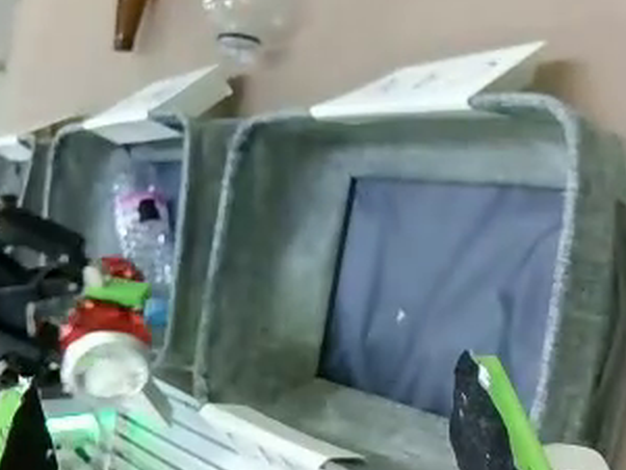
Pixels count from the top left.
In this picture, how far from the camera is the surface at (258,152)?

Seen from the camera, the surface at (258,152) lies at a depth of 56.7 cm.

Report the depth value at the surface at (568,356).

The range from the camera to the surface at (568,356) is 35.6 cm.

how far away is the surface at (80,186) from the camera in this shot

Along the camera's viewing axis, the surface at (80,186) is 82.8 cm out.

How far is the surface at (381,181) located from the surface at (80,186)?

The real-world distance between the surface at (381,181) and the surface at (80,186) is approximately 40.6 cm.

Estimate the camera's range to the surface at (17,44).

Along the camera's viewing axis, the surface at (17,44) is 121.0 cm out.

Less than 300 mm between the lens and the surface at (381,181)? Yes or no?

no

